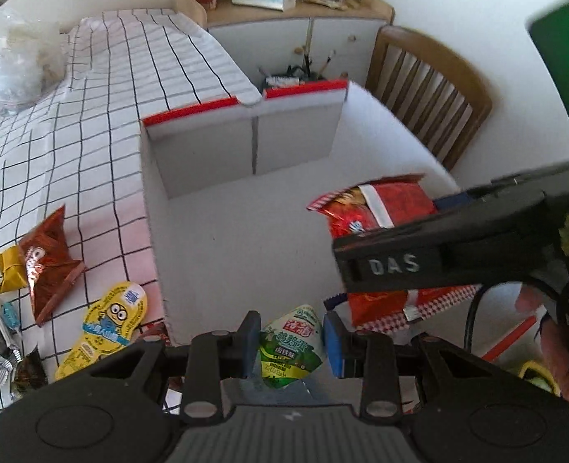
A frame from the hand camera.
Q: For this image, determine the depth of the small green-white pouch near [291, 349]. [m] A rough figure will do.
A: 0.13 m
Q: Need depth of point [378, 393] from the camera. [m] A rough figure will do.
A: 0.06 m
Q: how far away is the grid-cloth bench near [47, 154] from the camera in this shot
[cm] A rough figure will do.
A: 35 cm
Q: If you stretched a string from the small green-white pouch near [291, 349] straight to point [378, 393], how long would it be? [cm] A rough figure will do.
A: 7 cm
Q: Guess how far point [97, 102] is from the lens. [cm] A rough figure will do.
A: 42 cm
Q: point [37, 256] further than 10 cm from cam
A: yes
